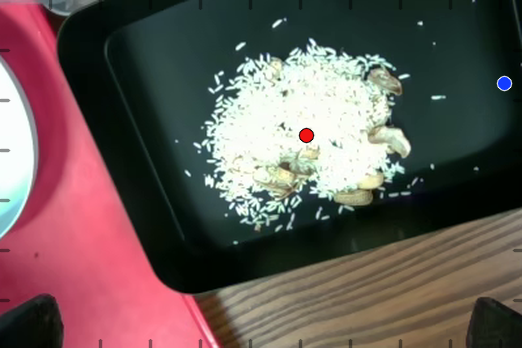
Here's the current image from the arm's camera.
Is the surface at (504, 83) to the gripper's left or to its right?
right
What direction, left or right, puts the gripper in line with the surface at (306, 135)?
right
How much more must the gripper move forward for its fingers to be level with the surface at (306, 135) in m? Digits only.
0.184
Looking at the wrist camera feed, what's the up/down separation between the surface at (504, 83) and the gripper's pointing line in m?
0.008 up
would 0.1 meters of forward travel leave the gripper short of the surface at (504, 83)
yes
